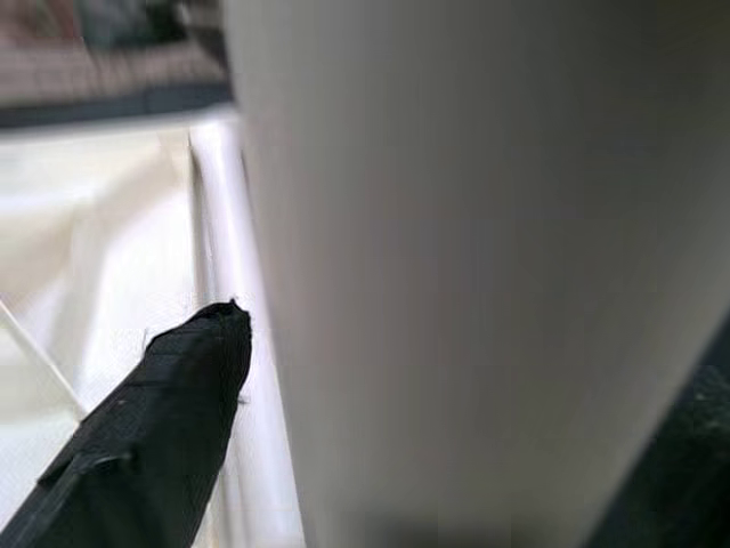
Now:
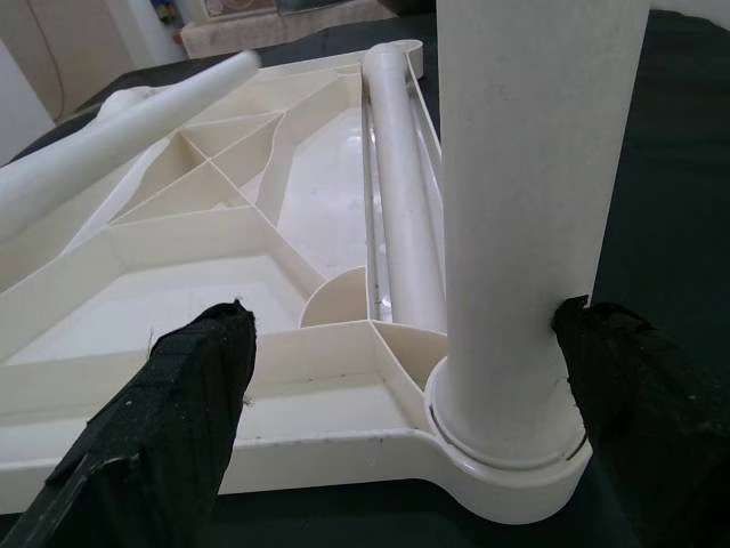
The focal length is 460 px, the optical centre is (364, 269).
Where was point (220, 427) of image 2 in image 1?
on the gripper
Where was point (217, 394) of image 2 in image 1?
on the gripper
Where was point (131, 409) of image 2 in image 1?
on the gripper
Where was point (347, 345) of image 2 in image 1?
out of view
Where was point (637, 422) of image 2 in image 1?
on the gripper
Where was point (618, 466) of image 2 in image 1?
on the gripper
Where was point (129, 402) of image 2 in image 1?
on the gripper
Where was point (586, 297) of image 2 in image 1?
on the gripper
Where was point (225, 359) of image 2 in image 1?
on the gripper
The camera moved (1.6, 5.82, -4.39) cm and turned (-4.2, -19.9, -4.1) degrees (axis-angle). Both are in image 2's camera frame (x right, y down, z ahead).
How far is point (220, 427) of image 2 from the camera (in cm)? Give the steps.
Match in image 1: it moves with the camera, so can't triangulate
Estimated depth ~ 8.0 cm
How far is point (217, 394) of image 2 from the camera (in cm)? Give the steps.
Match in image 1: it moves with the camera, so can't triangulate
Estimated depth ~ 7.9 cm
